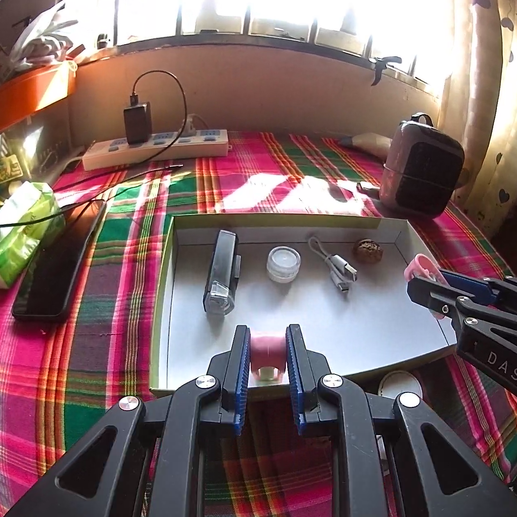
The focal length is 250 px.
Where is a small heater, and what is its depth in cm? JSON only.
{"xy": [422, 174], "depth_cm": 26.7}
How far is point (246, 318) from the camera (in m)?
0.18
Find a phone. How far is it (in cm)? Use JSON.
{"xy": [58, 268], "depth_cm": 18.0}
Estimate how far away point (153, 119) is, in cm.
42.9
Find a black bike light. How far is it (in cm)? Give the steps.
Location: (221, 277)
Edges: (209, 271), (239, 275)
Apparent span = √((239 - 209)² + (275 - 271)²) = 30 px
Real span ≈ 2.3 cm
Depth = focal length × real span / apparent span = 250 × 2.3 / 30 = 19.2 cm
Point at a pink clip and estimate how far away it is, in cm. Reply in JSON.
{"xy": [267, 350], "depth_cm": 10.8}
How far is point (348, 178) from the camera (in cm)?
37.7
